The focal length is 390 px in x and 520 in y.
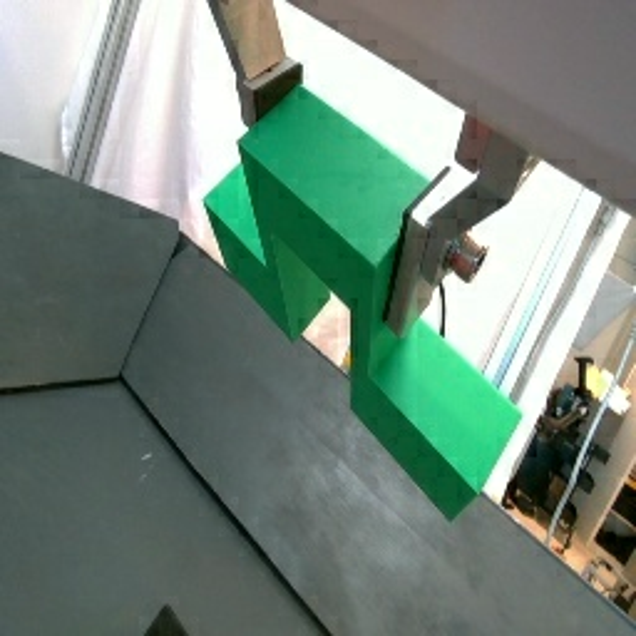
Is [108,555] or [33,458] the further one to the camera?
[33,458]

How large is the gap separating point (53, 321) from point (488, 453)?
49.6 cm

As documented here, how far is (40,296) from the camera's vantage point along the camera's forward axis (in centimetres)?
45.5

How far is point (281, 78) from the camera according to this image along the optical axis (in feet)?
0.449

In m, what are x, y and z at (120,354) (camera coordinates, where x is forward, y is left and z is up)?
(0.540, 0.265, -0.035)

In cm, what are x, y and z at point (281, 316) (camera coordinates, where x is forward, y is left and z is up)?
(19.8, 1.5, 0.2)

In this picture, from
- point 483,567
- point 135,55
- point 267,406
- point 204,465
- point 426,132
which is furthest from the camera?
point 135,55

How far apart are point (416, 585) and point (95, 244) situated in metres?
0.510

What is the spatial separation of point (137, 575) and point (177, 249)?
0.425 metres

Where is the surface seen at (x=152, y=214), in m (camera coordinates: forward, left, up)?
(0.627, 0.255, 0.129)

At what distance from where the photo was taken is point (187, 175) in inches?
30.66

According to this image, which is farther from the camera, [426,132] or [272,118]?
[426,132]

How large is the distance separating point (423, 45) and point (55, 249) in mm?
533

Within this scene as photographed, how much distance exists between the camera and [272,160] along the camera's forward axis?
129 mm

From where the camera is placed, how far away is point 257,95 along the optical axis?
134 mm

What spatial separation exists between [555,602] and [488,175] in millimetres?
445

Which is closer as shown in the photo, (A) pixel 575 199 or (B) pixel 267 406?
(B) pixel 267 406

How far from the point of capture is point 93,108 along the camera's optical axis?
2.867ft

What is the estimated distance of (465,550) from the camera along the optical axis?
1.384 ft

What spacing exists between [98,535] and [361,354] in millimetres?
318

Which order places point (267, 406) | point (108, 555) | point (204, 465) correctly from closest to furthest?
1. point (108, 555)
2. point (204, 465)
3. point (267, 406)

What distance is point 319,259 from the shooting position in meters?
0.133

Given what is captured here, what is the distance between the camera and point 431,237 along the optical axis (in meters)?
0.102
